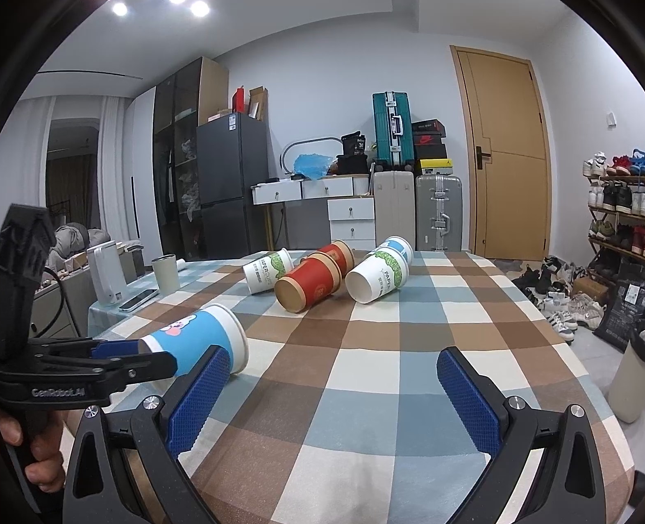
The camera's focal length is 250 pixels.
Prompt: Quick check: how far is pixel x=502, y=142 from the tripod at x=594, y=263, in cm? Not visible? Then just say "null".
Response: null

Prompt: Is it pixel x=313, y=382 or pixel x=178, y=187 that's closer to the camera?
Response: Pixel x=313, y=382.

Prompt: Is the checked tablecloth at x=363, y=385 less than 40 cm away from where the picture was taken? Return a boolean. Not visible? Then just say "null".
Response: True.

